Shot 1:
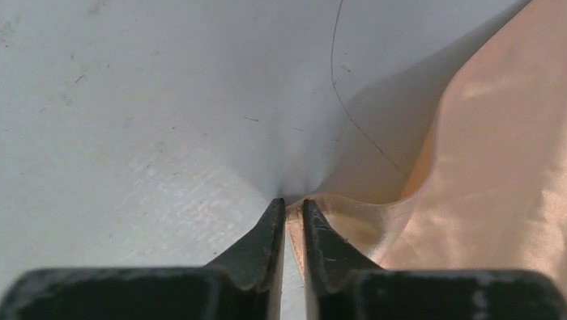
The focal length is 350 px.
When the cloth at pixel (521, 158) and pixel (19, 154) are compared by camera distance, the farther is the cloth at pixel (521, 158).
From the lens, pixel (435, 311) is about 1.2 in away.
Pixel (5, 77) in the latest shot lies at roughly 4.6 in from the camera.
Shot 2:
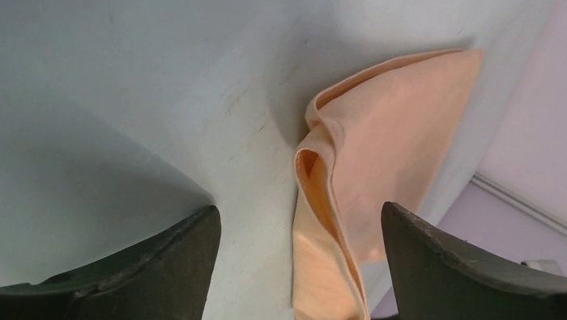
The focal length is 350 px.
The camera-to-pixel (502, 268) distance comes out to 2.9 in.
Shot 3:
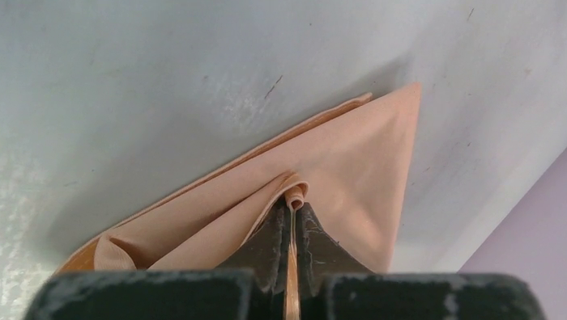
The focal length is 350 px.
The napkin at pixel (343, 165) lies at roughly 6.1 in from the camera.
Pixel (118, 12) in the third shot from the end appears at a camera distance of 4.4 in.
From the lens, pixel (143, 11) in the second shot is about 3.4 in away.
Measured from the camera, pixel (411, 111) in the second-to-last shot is 8.8 in away.
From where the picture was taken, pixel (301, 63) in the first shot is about 4.9 in away.
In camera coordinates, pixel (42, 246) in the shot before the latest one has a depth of 4.0 in.
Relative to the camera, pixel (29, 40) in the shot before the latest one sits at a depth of 2.9 in.
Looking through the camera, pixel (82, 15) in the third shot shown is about 2.9 in away.
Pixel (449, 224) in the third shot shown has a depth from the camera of 16.4 in.
